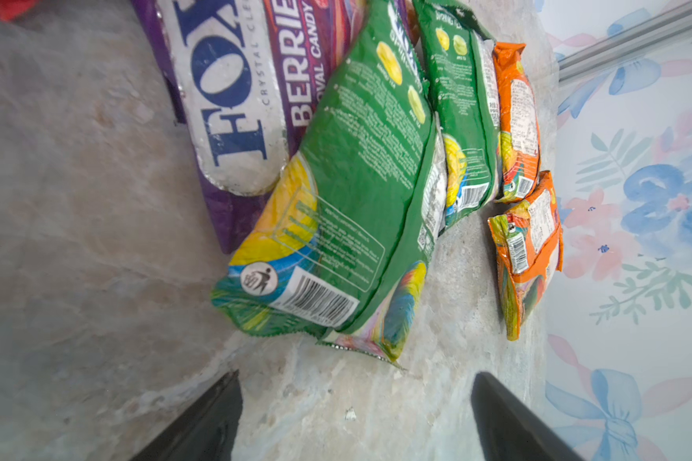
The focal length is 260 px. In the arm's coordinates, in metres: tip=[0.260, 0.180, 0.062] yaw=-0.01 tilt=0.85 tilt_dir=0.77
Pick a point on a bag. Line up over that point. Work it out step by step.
Bag: at (521, 135)
Where the gripper would land: (289, 349)
Gap right in the picture: about 0.210 m
Gap up in the picture: about 0.152 m
Picture right, in the arm's axes = (cos(yaw), sin(yaw)) = (cos(-0.01), sin(-0.01)) = (1.000, -0.010)
Picture up, in the arm's axes = (-sin(yaw), cos(yaw)) = (0.010, 1.000)
Move = gap right * picture right + gap up * picture up = 0.210 * (1.000, -0.010) + 0.152 * (0.010, 1.000) = (0.212, 0.150) m
Target = tip + move = (0.260, 0.180) + (0.212, 0.150) = (0.472, 0.330) m
Distance to move = sqrt(0.212^2 + 0.150^2) = 0.260 m
Lined up already (within 0.02 m)? 0.260 >= 0.02, so no
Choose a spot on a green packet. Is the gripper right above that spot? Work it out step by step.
Green packet: at (329, 263)
Where the gripper would land: (289, 349)
Gap right in the picture: about -0.004 m
Gap up in the picture: about 0.041 m
Picture right, in the arm's axes = (cos(yaw), sin(yaw)) = (cos(-0.01), sin(-0.01)) = (1.000, -0.010)
Picture up, in the arm's axes = (-sin(yaw), cos(yaw)) = (0.010, 1.000)
Move = gap right * picture right + gap up * picture up = -0.004 * (1.000, -0.010) + 0.041 * (0.010, 1.000) = (-0.004, 0.041) m
Target = tip + move = (0.260, 0.180) + (-0.004, 0.041) = (0.256, 0.221) m
Distance to move = sqrt((-0.004)^2 + 0.041^2) = 0.041 m
Lined up (within 0.02 m)? 0.041 >= 0.02, so no
